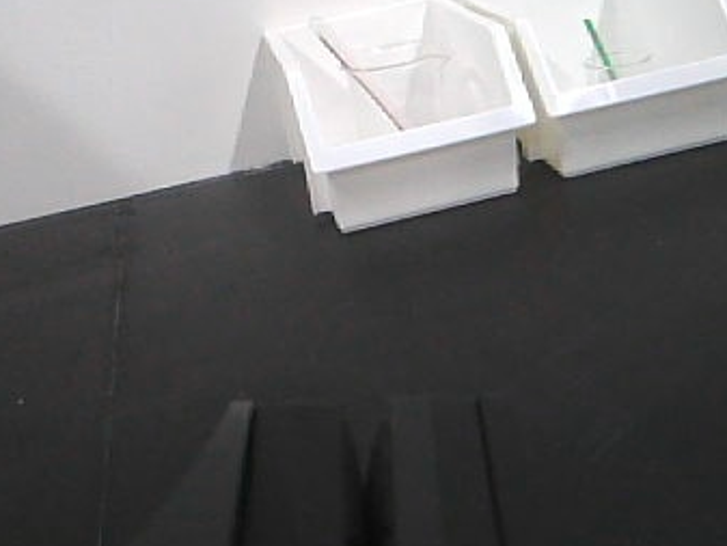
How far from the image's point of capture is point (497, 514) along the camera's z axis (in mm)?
94

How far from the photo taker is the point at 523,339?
555 millimetres

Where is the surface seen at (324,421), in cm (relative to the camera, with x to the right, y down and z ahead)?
(-0.4, 1.6, 11.3)

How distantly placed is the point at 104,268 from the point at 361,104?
22.2 centimetres

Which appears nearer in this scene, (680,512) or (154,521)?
(154,521)

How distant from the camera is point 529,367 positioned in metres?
0.529

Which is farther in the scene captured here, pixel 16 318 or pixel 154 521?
pixel 16 318

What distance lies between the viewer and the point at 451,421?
10.8cm

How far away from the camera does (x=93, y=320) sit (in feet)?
2.232

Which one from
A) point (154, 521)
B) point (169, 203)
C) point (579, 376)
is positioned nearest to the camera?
point (154, 521)

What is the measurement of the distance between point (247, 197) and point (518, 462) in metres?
0.755

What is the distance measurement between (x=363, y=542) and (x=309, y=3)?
0.822 m

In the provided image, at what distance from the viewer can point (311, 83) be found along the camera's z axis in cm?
78.1

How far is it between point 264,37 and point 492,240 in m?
0.303

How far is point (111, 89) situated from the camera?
87.6cm

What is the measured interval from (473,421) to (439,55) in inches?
29.32

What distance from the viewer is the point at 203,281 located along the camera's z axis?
70.3cm

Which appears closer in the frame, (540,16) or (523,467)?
(523,467)

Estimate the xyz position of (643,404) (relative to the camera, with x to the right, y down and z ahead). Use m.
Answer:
(0.125, 0.058, 0.482)

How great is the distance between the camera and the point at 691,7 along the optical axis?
770mm

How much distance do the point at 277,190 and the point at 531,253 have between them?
26.5 centimetres

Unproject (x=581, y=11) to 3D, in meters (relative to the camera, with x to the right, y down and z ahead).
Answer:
(0.187, -0.224, 0.904)

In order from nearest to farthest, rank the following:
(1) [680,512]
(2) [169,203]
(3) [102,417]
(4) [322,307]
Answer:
(1) [680,512]
(3) [102,417]
(4) [322,307]
(2) [169,203]
